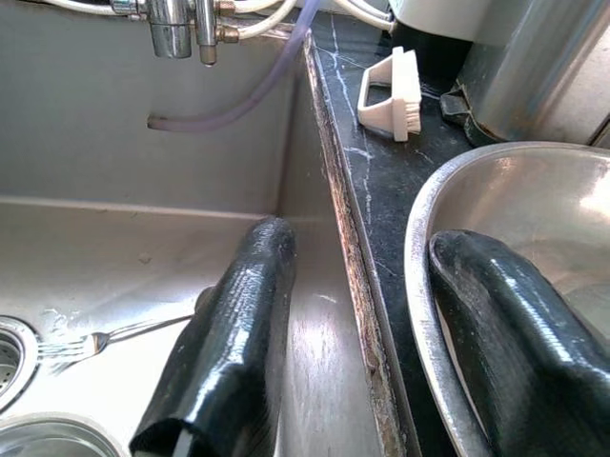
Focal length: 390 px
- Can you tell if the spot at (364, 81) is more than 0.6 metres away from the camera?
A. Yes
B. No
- B
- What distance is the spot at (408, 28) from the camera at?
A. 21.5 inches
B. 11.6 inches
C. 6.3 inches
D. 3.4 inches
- B
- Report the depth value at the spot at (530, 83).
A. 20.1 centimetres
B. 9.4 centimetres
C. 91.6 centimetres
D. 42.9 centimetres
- A
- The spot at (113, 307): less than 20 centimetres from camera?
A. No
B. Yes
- A
